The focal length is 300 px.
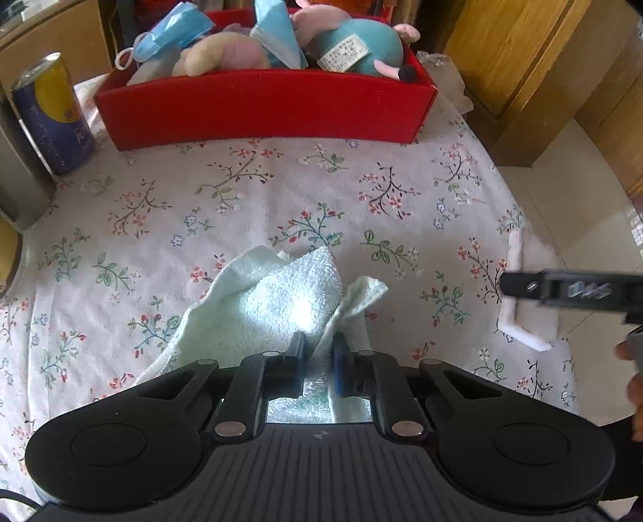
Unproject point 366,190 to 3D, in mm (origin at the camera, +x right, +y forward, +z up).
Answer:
(36, 232, 64)

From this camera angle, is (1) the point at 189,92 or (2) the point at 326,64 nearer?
(1) the point at 189,92

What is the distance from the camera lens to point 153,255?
185mm

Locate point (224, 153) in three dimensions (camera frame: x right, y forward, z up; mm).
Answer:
(-80, 228, 98)

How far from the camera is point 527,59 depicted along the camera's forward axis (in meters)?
0.411

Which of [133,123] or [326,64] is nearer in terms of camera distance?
[133,123]

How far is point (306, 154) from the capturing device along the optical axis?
239 millimetres

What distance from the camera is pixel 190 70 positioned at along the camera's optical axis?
0.163 meters

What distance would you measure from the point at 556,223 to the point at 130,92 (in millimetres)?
960

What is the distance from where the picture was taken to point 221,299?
0.152 metres

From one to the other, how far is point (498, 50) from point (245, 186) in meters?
0.710

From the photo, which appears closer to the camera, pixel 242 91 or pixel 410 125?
pixel 242 91

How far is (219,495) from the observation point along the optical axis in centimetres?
4.0

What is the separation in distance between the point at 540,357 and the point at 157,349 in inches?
11.55

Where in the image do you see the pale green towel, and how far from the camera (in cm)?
(277, 304), 14.6 cm

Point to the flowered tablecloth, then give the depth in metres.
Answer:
(281, 192), 0.220 metres

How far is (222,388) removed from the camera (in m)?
0.085

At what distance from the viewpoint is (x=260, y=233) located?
20.3 centimetres

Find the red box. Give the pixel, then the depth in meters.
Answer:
(265, 108), 0.210 meters

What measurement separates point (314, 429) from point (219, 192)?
7.63 inches
